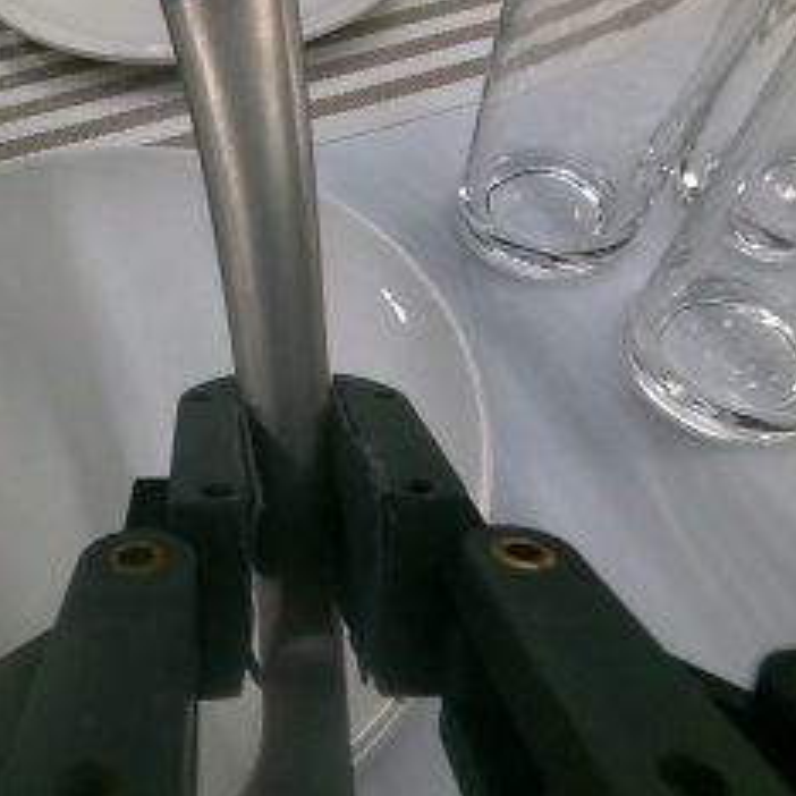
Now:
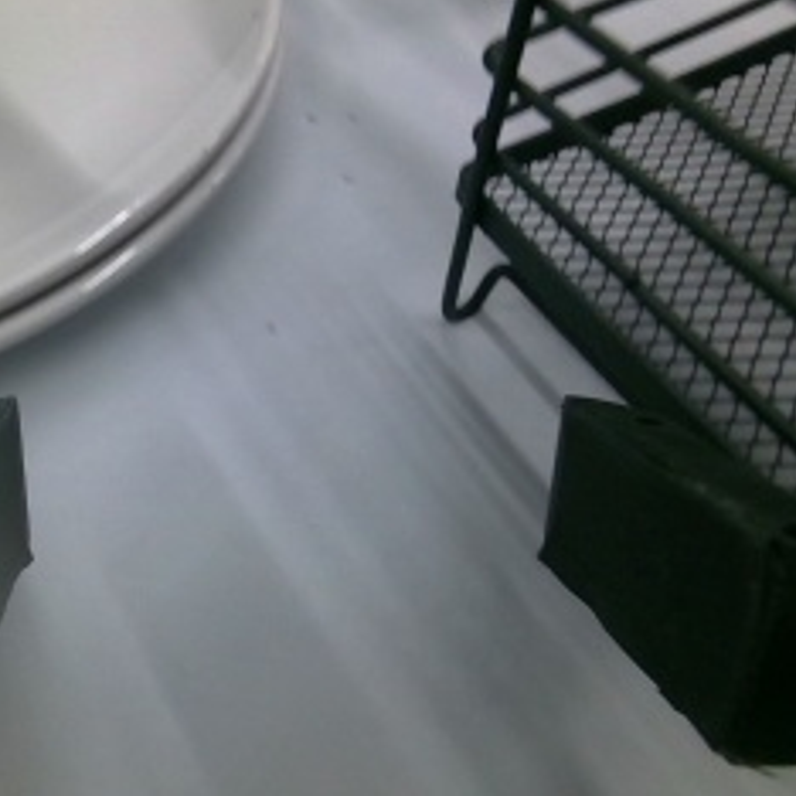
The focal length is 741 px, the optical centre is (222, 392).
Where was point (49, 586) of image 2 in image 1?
out of view
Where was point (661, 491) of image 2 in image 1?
on the gripper
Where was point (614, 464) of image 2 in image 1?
on the gripper
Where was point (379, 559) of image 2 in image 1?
out of view
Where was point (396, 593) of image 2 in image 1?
out of view
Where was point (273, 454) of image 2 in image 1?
out of view
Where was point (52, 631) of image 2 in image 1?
out of view
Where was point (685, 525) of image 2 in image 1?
on the gripper
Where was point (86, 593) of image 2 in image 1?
out of view
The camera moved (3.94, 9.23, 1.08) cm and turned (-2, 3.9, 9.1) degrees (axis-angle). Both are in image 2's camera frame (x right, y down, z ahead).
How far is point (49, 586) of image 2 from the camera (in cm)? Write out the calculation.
Match in image 1: out of view, so can't triangulate
Estimated depth ≈ 12.5 cm
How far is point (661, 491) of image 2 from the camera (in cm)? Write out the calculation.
Match in image 1: it moves with the camera, so can't triangulate
Estimated depth ≈ 7.0 cm
